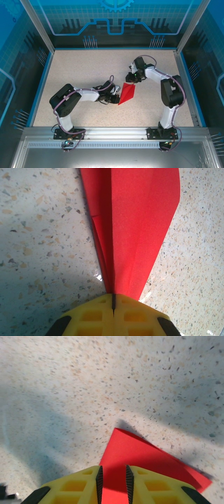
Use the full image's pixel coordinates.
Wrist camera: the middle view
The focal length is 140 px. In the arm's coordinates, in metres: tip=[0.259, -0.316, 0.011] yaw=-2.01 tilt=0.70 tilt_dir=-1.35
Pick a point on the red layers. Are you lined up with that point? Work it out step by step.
Red layers: at (140, 220)
Spot straight below the gripper: (111, 300)
Gap right in the picture ≈ 0.020 m
Gap up in the picture ≈ 0.057 m
Picture right, in the arm's axes = (cos(yaw), sin(yaw)) = (cos(-2.01), sin(-2.01)) = (-0.425, -0.905)
Picture up, in the arm's axes = (-sin(yaw), cos(yaw)) = (0.905, -0.425)
Move = gap right × picture right + gap up × picture up = 0.020 × (-0.425, -0.905) + 0.057 × (0.905, -0.425) = (0.043, -0.042) m
New position = tip + move = (0.259, -0.316) + (0.043, -0.042) = (0.302, -0.358) m
Distance to move = √(0.043² + (-0.042)²) = 0.060 m
Lined up (within 0.02 m)? 0.060 ≥ 0.02, so no
